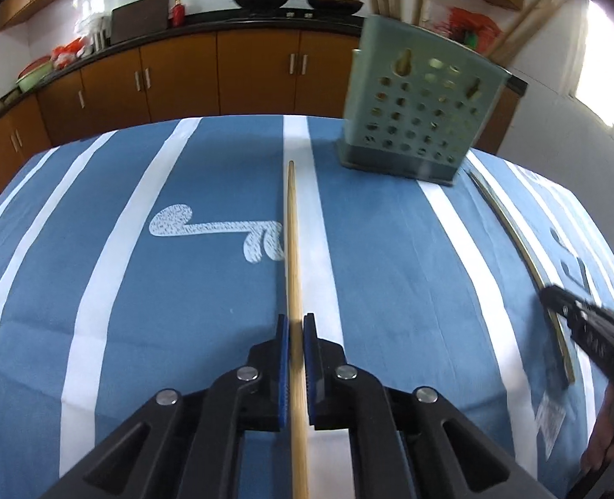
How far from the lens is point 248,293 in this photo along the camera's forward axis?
5.60 inches

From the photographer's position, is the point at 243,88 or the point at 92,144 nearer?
the point at 92,144

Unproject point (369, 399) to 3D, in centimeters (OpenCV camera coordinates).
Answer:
(1.8, 4.1, 6.2)

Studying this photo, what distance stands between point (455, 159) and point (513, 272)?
124 millimetres

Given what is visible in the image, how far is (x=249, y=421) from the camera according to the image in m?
0.06

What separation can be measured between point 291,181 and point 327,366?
0.16 meters

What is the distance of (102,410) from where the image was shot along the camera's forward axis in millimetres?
83

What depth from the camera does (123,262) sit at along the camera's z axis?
14.3 centimetres

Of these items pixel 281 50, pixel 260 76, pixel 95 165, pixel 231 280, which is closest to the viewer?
pixel 231 280

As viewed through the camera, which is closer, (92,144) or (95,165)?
(95,165)

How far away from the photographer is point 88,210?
0.557 ft

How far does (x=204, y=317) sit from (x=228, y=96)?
1309 mm

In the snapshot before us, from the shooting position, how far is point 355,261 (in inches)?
6.54

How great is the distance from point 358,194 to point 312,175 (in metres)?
0.04

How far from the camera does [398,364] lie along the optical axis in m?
0.12

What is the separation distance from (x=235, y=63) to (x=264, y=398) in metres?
1.34

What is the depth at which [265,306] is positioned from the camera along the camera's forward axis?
0.14 m

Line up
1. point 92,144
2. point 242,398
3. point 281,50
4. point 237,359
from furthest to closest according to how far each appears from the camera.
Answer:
point 281,50, point 92,144, point 237,359, point 242,398

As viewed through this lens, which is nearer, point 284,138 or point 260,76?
point 284,138

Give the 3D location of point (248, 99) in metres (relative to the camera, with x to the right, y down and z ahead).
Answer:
(-0.287, -0.761, 1.139)

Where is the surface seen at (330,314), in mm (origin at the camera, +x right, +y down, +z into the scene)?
(13, 36, 140)

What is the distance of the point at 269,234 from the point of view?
17.3cm

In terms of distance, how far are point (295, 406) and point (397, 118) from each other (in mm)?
215
